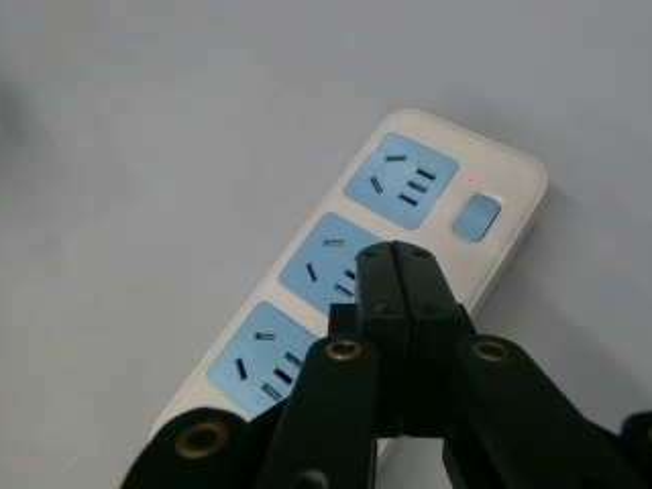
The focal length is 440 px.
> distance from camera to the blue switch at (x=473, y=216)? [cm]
About 16 centimeters.
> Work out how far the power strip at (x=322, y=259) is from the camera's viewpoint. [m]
It's 0.16 meters away.
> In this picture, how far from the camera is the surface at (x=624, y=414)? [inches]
Maybe 6 inches.
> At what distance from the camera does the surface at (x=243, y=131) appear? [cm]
About 24 centimeters.
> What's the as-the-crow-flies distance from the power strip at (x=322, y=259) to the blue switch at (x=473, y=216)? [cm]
Approximately 6 centimeters.
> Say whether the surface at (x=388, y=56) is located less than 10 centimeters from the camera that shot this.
No.
